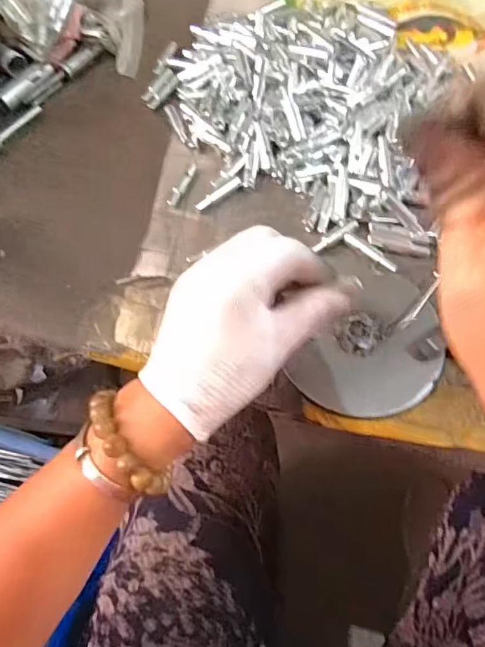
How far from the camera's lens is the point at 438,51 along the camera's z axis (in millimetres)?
527

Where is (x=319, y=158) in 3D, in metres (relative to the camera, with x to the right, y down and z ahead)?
(0.070, -0.152, 0.442)

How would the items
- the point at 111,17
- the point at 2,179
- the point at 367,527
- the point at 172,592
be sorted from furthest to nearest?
1. the point at 367,527
2. the point at 111,17
3. the point at 2,179
4. the point at 172,592

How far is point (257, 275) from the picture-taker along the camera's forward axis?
270 millimetres

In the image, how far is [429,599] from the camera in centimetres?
47.4

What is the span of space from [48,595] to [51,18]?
535mm

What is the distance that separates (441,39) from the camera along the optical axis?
21.04 inches

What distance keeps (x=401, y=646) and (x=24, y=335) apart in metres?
0.439

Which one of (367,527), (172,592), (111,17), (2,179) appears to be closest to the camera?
(172,592)

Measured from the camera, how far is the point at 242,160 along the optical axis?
1.507 ft

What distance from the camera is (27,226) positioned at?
448 millimetres

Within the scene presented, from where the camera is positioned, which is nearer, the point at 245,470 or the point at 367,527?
the point at 245,470

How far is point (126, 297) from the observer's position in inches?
15.96

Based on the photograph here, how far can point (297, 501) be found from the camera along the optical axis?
785 millimetres

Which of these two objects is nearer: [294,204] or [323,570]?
[294,204]

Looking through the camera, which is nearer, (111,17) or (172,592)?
(172,592)

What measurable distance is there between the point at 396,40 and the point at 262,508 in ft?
1.676

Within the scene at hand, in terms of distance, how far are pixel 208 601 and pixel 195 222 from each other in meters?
0.325

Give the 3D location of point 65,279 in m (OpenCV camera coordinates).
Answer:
(-0.155, -0.040, 0.423)

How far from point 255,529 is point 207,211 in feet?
0.960

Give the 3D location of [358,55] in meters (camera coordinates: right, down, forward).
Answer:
(0.115, -0.268, 0.475)

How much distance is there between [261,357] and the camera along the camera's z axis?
279 mm

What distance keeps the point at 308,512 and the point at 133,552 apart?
394mm
